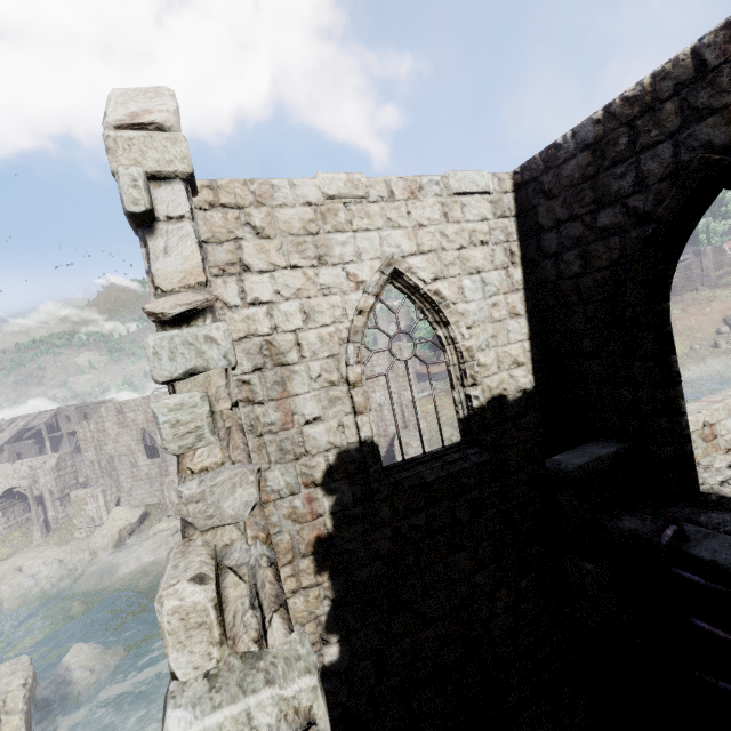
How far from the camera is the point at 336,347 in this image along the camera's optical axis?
16.5ft

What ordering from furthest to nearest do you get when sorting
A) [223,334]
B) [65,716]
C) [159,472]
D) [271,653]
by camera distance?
[159,472] > [65,716] > [223,334] > [271,653]

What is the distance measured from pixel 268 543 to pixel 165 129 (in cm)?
324

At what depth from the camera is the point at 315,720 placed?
55.1 inches

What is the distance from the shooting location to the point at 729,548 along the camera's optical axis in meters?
3.74

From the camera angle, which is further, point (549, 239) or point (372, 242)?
point (549, 239)

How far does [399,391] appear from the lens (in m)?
29.6

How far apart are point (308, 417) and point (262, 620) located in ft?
10.7

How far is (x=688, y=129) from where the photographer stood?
4012mm

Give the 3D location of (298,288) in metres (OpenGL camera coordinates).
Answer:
(-0.89, 1.03, -4.88)

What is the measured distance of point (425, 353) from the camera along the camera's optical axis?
72062 millimetres

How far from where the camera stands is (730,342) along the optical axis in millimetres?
34219

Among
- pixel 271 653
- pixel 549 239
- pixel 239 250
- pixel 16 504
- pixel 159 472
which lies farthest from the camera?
pixel 16 504

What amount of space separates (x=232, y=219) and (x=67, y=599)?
3102 cm

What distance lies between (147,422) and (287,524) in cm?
3348

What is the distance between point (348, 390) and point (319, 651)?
3429 millimetres

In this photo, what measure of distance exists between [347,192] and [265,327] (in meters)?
2.25

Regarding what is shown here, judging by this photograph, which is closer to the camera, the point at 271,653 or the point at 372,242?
the point at 271,653

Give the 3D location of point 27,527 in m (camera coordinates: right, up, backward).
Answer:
(-31.57, -15.12, -34.19)

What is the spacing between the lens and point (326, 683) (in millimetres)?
4789

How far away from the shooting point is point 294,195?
4.90m

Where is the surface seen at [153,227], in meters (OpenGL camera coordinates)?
(-1.67, 1.08, -2.88)
